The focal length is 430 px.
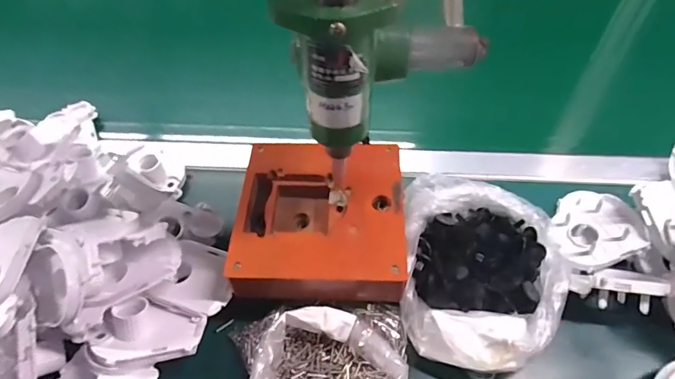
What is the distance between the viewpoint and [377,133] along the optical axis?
4.071ft

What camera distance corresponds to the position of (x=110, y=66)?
5.037ft

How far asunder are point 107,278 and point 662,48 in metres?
1.04

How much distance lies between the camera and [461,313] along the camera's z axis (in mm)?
360

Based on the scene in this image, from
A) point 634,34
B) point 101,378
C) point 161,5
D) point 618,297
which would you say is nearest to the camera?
point 101,378

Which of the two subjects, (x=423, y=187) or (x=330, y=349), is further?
(x=423, y=187)

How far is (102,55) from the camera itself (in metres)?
1.50

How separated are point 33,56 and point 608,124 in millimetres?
1606

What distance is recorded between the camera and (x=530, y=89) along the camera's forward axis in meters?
1.06

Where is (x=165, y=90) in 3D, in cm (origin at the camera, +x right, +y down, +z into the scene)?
(-69.7, -40.2, 174.3)

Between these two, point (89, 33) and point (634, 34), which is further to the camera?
point (89, 33)

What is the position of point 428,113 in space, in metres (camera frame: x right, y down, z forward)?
(0.251, -0.210, 1.189)

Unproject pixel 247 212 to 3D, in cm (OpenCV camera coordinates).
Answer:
(-8.2, 2.1, 39.3)

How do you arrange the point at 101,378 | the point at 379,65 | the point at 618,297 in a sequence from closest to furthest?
the point at 379,65 → the point at 101,378 → the point at 618,297

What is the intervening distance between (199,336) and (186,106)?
5.383 ft

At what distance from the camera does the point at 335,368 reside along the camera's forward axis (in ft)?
1.21

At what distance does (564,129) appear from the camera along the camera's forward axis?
3.461 feet

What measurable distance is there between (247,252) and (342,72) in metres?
0.19

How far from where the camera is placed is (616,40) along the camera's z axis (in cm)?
88.3

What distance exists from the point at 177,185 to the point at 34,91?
127.4 centimetres

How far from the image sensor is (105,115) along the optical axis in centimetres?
162.5

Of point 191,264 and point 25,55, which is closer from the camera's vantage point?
point 191,264

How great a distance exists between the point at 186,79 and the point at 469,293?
1.68 meters
